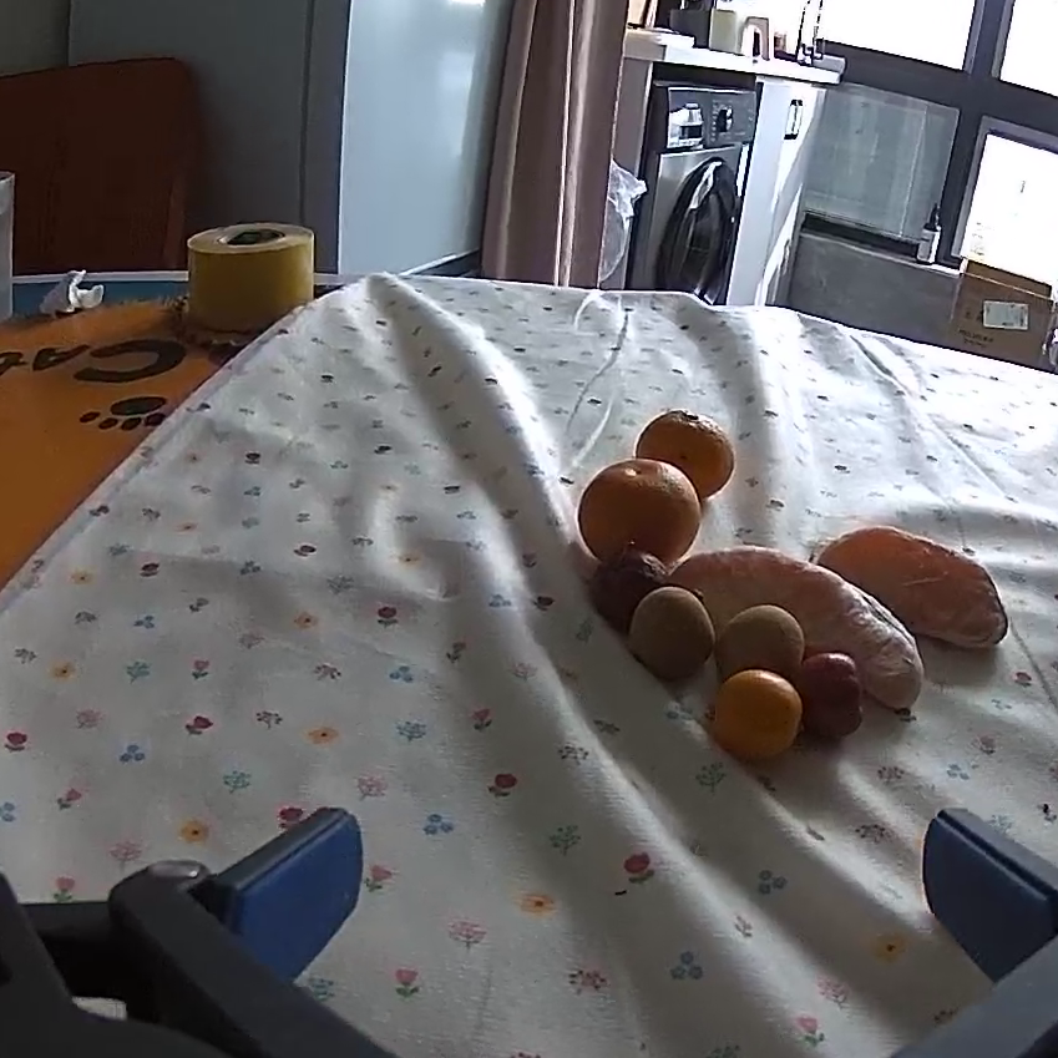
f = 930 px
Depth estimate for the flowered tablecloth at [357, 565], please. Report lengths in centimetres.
30.4 cm.
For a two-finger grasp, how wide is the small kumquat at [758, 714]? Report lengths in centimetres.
2.5 cm.
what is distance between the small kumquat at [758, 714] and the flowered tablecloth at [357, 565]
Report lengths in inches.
5.7 in.
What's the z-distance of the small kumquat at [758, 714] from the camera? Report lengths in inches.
9.9 in.
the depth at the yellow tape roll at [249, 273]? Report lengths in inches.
18.9 in.
